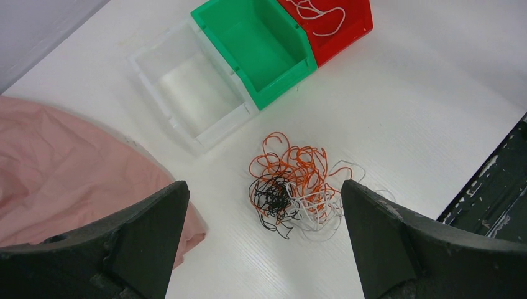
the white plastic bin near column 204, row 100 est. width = 119 millimetres
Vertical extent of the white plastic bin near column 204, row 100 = 76 millimetres
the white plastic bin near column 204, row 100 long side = 181 millimetres
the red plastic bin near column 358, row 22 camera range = 438 millimetres
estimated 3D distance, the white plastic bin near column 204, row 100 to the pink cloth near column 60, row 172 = 254 millimetres
